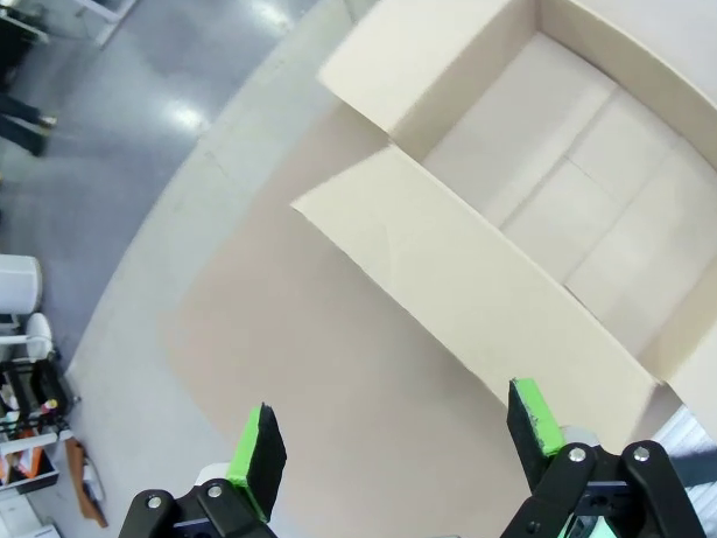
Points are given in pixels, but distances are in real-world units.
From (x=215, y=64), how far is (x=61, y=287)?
1646 mm

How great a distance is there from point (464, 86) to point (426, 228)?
19.1cm

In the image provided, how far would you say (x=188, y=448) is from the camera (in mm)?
1714

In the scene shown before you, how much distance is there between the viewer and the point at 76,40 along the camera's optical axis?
249.7 cm

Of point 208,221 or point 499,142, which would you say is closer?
point 499,142

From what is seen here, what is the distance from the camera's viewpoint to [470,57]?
0.39 m

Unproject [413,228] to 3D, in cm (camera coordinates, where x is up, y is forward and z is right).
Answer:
(3.4, 34.8, 4.5)

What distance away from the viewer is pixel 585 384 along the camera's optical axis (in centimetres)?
29.3

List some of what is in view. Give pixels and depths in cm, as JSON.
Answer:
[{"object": "cluttered equipment rack", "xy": [23, 402], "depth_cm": 172.5}]

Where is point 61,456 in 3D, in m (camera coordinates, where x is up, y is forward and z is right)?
(-1.272, 2.176, -2.044)

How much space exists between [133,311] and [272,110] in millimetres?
1173

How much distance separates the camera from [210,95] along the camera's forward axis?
1805 mm

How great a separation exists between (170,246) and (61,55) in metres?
2.47

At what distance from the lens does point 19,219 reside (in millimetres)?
2531

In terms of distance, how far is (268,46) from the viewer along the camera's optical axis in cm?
169.8

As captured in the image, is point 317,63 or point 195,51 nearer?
point 317,63

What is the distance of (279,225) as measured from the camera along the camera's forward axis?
0.56 metres

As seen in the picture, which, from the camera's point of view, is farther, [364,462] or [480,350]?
[364,462]
